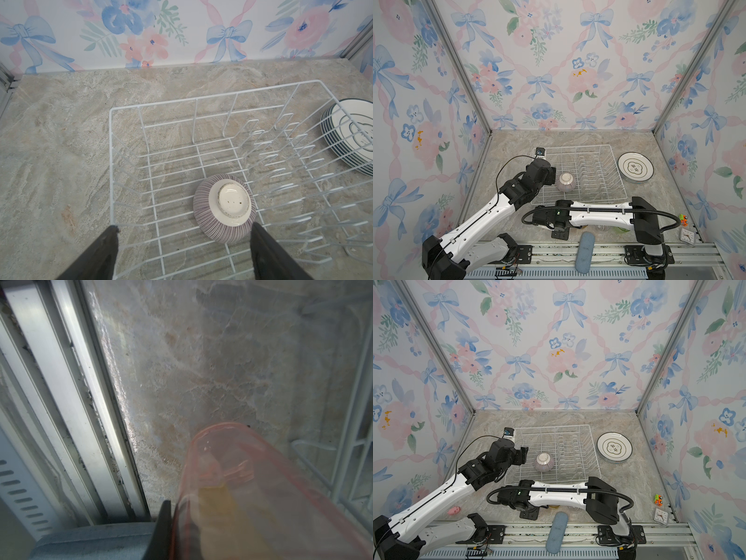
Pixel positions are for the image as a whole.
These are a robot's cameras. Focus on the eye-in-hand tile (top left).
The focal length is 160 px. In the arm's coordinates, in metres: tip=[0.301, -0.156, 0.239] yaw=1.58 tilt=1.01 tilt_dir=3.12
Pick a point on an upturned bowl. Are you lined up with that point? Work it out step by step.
Upturned bowl: pixel (224, 207)
Where the gripper would land if lowered vertically: (173, 242)
Gap right in the image ≈ 0.078 m
Gap up in the image ≈ 0.040 m
Image right, in the arm's axes = (cos(yaw), sin(yaw)) = (cos(1.58), sin(1.58)) = (-0.009, 1.000)
Image up, in the arm's axes = (-sin(yaw), cos(yaw)) = (-1.000, -0.009)
Move = gap right × image right + gap up × image up = 0.078 × (-0.009, 1.000) + 0.040 × (-1.000, -0.009) = (-0.041, 0.078) m
Target = tip + move = (0.301, -0.156) + (-0.041, 0.078) = (0.260, -0.078) m
Length of the move = √((-0.041)² + 0.078²) = 0.088 m
Lined up (within 0.02 m)? 0.088 ≥ 0.02, so no
